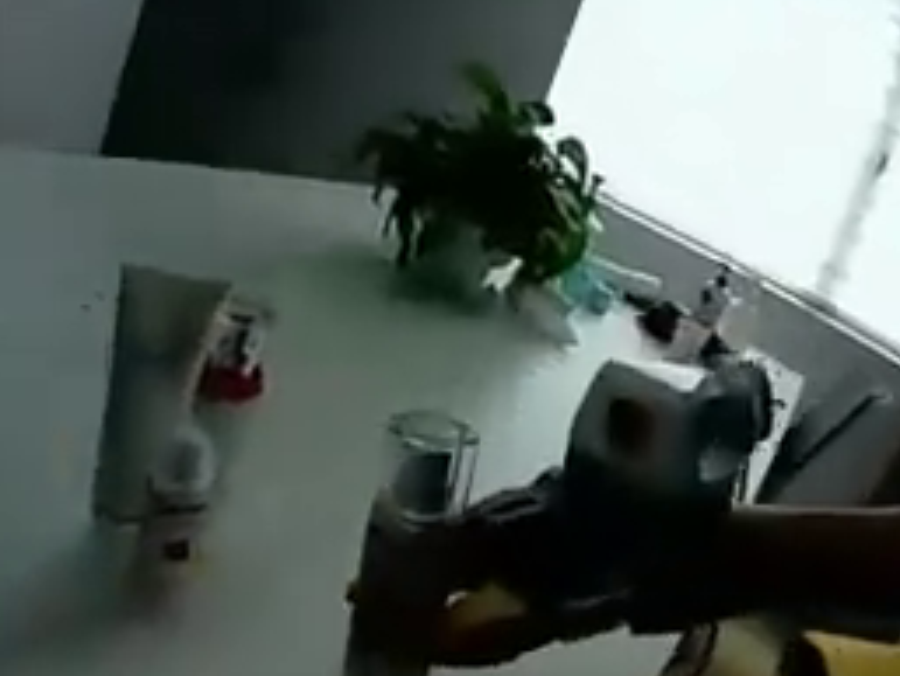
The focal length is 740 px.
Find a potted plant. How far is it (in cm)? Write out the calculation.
Position in the image: (478, 183)
Edges: (431, 116), (543, 281)
Size in the image = √((543 - 431)² + (281 - 116)²) = 199 px
Actual size ≈ 33.2 cm
Depth = focal length × actual size / size in the image = 740 × 33.2 / 199 = 123.5 cm
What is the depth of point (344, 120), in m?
3.121
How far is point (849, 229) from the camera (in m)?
2.020
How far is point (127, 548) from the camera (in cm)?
41.5
